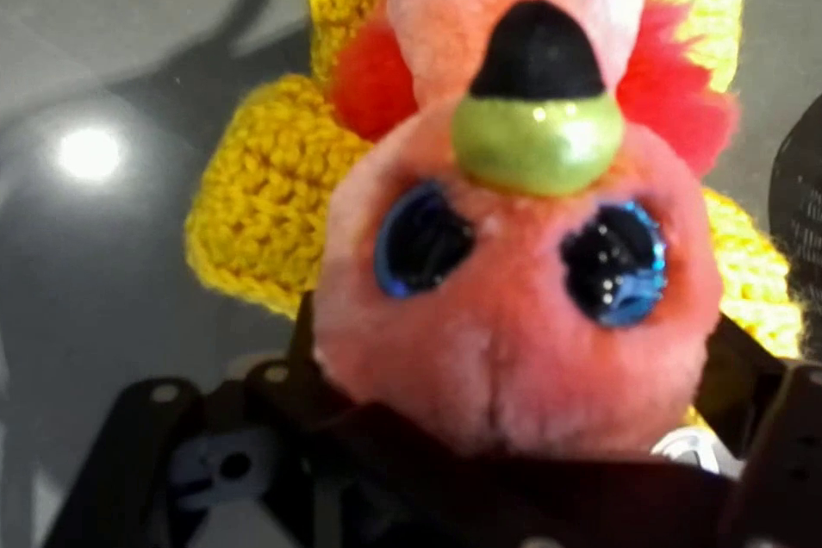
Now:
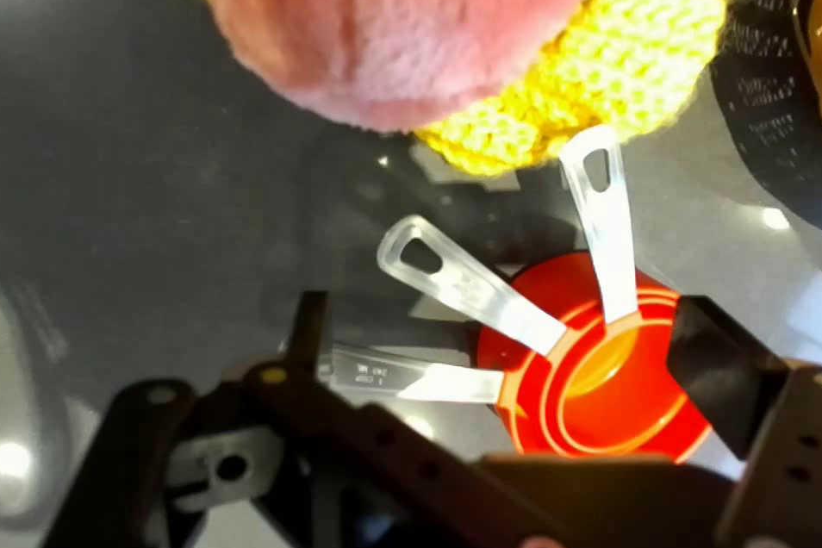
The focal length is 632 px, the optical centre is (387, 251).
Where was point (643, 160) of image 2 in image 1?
hidden
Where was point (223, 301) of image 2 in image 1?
out of view
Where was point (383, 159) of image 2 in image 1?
hidden
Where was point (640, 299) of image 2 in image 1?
out of view
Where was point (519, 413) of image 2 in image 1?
out of view
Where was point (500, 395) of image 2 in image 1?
out of view
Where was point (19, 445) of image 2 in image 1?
out of view
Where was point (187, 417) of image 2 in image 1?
on the gripper
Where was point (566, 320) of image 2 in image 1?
out of view
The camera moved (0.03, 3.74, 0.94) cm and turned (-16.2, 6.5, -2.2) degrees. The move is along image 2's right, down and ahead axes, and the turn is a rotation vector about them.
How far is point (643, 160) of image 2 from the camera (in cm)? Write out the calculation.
Match in image 1: hidden, so can't triangulate
Estimated depth: about 26.0 cm
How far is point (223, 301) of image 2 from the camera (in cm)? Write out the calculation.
Match in image 1: out of view, so can't triangulate
Estimated depth: about 25.9 cm
